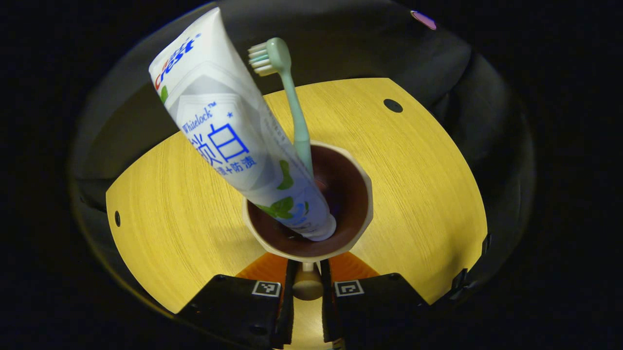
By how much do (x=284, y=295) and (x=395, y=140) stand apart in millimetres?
424

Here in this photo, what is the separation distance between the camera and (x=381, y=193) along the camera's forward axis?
0.33 meters

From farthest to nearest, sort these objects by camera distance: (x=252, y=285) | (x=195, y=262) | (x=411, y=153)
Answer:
(x=411, y=153)
(x=195, y=262)
(x=252, y=285)

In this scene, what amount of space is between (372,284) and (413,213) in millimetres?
353

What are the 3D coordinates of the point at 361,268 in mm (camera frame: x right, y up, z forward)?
(35, -68, 85)

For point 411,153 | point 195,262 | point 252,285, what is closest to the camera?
point 252,285

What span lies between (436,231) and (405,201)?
181 mm

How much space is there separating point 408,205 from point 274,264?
1.187 feet

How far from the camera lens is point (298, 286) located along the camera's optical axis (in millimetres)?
74

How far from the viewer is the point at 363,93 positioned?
1.244ft

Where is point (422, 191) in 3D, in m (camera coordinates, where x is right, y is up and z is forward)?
(0.303, -0.040, 0.338)

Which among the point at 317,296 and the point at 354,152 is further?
the point at 354,152

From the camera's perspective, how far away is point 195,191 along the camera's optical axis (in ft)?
0.97

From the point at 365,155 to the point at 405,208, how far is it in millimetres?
183

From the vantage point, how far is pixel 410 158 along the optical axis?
13.80 inches

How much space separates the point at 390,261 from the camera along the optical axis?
28.8cm

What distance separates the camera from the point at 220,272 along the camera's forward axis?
0.26 m

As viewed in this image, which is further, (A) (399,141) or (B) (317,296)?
(A) (399,141)

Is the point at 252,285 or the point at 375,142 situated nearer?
the point at 252,285

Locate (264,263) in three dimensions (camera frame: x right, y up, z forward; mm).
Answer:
(-32, -68, 92)

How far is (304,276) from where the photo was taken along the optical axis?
0.263 feet

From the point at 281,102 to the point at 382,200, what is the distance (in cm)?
36.0

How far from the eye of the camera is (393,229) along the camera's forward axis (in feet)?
1.01
